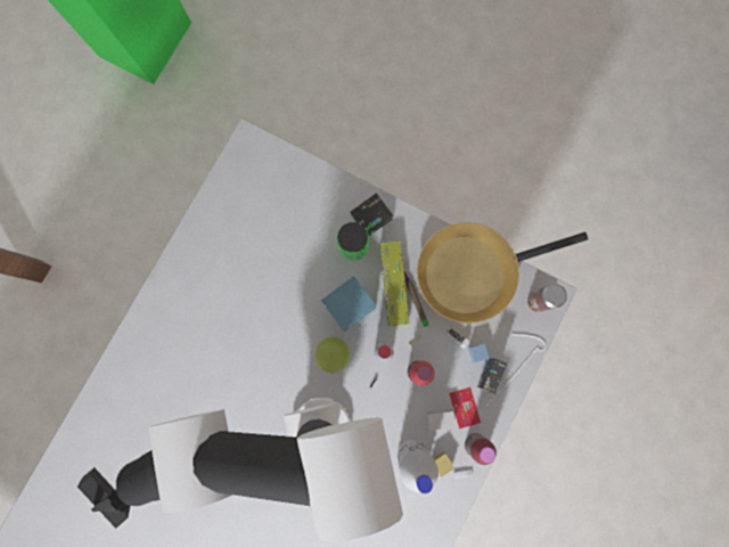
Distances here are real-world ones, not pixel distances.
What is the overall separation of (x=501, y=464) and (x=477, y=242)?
1.02 meters

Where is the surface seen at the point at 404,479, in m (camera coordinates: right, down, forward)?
(0.079, 0.403, 1.119)

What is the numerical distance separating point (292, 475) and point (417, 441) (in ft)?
2.20

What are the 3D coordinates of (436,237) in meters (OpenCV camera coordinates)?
(0.172, -0.086, 1.360)

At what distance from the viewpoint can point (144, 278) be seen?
215.0cm

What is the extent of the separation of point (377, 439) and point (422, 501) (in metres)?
0.73

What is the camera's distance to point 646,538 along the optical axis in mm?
1991

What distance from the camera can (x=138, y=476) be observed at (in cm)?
83.5

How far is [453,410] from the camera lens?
1.33 meters

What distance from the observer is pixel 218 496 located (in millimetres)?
757

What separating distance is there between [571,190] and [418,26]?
0.89 metres

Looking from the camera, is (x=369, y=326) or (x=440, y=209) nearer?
(x=369, y=326)

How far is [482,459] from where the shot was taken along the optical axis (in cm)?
118.2

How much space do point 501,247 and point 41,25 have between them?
211.6cm

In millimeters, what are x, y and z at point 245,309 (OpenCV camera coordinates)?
(-287, 86, 1374)

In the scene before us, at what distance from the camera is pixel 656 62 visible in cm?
224.9

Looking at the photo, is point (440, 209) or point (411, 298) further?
point (440, 209)

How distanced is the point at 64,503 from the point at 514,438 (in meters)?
1.43

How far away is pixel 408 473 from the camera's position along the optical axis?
1105 millimetres

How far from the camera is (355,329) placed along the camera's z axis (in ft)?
4.47
